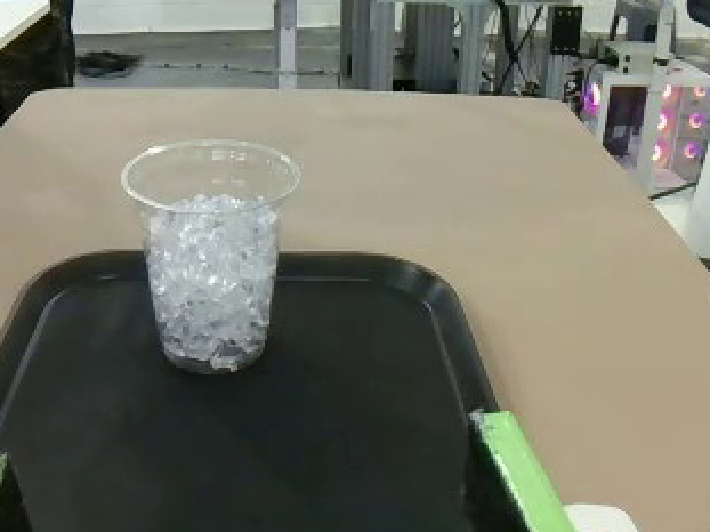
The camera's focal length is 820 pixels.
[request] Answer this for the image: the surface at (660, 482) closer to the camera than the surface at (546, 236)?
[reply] yes
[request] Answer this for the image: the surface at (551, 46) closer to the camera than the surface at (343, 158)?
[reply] no
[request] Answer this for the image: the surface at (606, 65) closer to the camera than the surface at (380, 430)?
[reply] no
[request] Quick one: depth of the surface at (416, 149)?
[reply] 29.4 inches
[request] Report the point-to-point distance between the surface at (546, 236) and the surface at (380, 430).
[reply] 10.4 inches
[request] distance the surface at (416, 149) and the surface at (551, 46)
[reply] 78.3 inches
